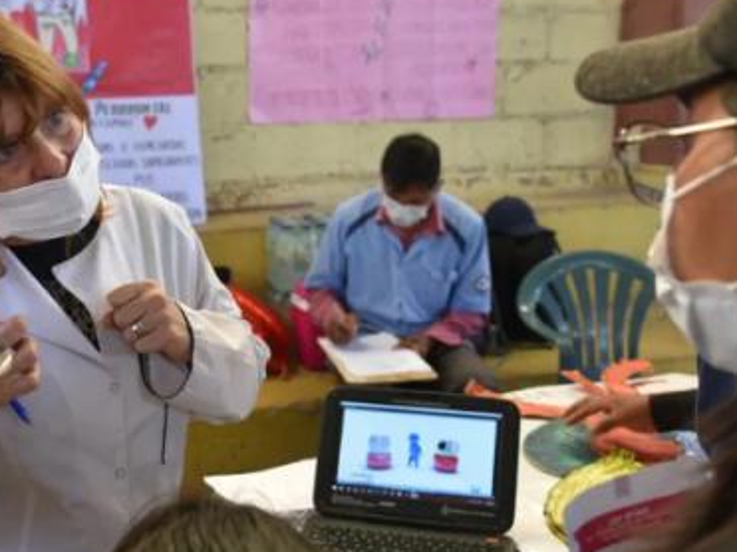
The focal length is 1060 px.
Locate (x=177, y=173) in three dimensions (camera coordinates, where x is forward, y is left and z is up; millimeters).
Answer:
(3969, 717, 385)

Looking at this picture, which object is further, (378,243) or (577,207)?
(577,207)

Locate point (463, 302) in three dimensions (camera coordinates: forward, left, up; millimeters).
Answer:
(3789, -327, -96)

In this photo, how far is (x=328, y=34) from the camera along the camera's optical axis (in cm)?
418

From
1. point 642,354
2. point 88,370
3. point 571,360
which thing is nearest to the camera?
point 88,370

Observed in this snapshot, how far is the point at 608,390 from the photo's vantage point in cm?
219

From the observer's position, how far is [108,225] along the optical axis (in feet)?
5.33

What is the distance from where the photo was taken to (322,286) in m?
3.73

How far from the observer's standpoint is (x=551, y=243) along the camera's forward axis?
4.19 metres

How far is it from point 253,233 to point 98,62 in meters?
0.86

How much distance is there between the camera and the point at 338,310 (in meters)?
3.60

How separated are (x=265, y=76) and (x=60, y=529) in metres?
2.85

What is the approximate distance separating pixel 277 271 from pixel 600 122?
162 cm

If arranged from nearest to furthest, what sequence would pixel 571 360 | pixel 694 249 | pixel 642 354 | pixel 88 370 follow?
pixel 694 249 → pixel 88 370 → pixel 571 360 → pixel 642 354

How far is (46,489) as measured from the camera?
151 cm

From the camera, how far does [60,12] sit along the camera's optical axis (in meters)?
3.72

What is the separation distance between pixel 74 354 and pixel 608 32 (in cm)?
364

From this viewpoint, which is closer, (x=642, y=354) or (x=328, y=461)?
(x=328, y=461)

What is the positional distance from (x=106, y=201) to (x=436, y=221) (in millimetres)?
2173

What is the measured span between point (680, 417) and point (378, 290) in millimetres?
1789

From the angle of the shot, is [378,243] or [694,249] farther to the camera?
[378,243]

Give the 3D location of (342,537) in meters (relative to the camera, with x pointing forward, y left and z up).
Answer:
(1.68, 0.04, -0.41)

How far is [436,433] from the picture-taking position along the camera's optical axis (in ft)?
5.69
